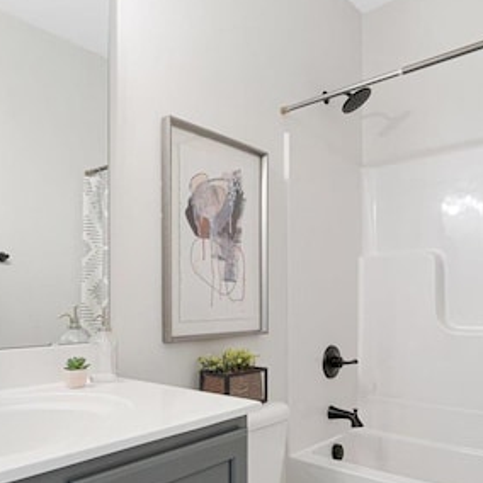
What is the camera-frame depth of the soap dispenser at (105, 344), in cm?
136.2
